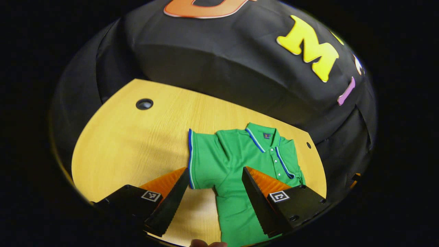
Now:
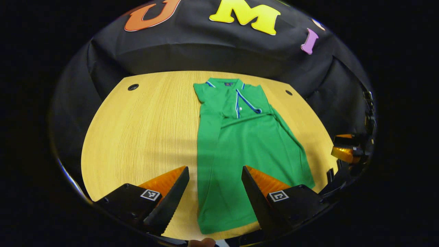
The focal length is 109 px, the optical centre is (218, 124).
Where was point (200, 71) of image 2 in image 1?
[236, 106]
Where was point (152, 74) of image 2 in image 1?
[173, 89]
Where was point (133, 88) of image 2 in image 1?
[144, 103]
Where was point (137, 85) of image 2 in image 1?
[150, 100]
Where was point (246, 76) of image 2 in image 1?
[278, 122]
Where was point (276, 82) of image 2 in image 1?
[300, 131]
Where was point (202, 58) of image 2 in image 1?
[246, 89]
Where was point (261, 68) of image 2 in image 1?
[295, 115]
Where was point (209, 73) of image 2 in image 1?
[245, 112]
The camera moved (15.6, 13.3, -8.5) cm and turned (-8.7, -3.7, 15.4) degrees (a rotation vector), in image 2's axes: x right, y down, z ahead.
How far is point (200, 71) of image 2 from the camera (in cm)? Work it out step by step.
Match in image 1: (236, 106)
Lens distortion: too large to triangulate
Depth ~ 49.8 cm
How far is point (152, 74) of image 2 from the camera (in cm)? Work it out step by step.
Match in image 1: (173, 89)
Lens distortion: too large to triangulate
Depth ~ 42.4 cm
